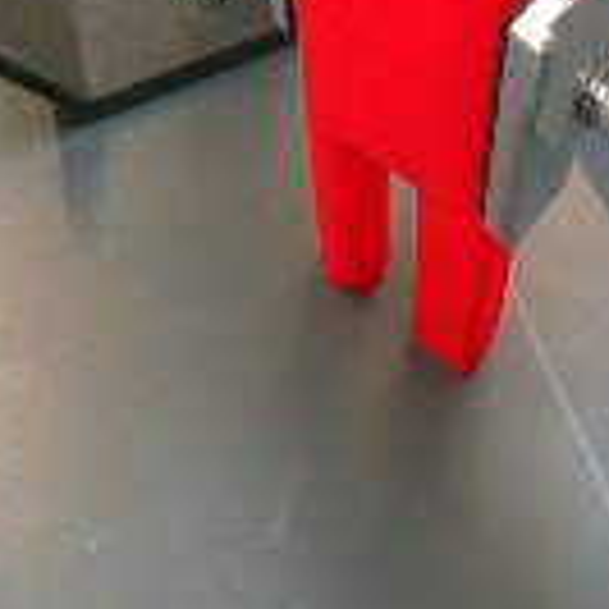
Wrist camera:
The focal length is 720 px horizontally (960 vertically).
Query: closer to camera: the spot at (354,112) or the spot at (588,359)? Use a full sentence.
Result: Between the spot at (354,112) and the spot at (588,359), the lens is nearest to the spot at (354,112).
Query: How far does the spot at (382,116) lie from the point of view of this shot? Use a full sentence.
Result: Relative to the camera, the spot at (382,116) sits at a depth of 0.141 m.
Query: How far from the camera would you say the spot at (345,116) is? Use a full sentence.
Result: The z-distance from the camera to the spot at (345,116) is 0.149 m.
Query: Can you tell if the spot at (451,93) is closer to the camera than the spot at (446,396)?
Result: Yes
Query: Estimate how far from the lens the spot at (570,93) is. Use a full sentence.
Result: The distance from the camera to the spot at (570,93) comes out to 0.106 m.
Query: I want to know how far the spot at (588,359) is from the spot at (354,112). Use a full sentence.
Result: Between the spot at (588,359) and the spot at (354,112), the distance is 0.085 m.
